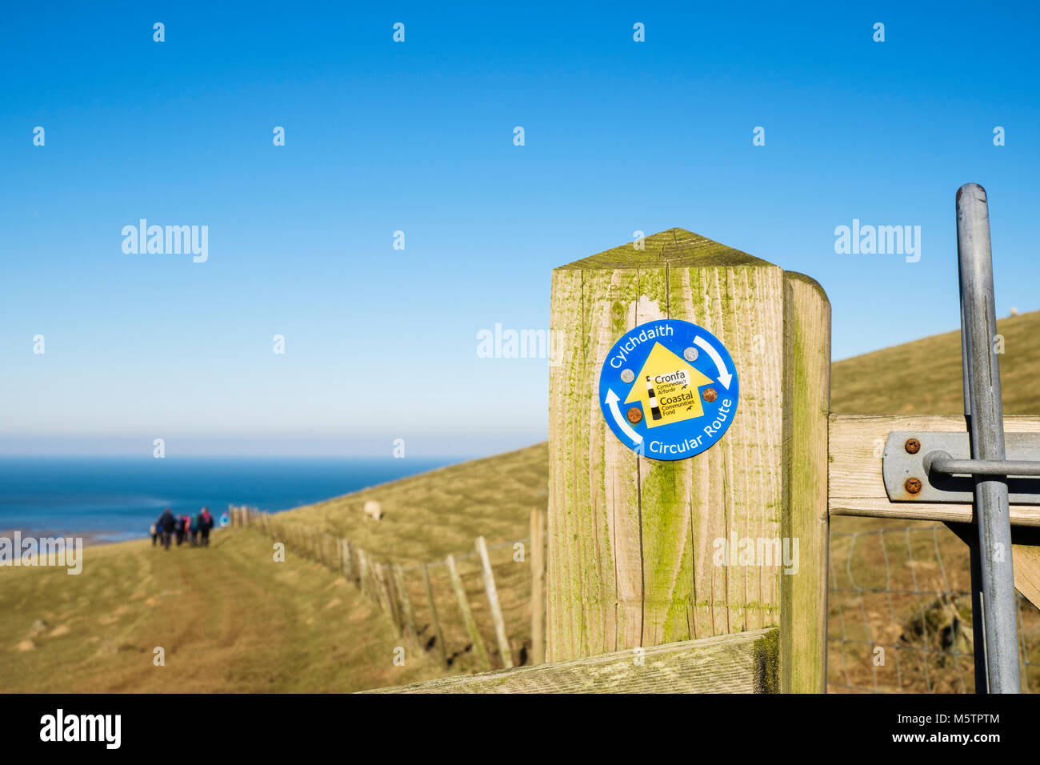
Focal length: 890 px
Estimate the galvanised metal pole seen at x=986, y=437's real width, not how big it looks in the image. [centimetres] 1.9
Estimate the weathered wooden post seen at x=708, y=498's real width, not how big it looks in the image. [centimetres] 17.8
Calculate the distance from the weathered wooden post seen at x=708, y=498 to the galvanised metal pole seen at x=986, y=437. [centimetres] 18.0
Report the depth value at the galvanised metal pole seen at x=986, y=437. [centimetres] 57.0
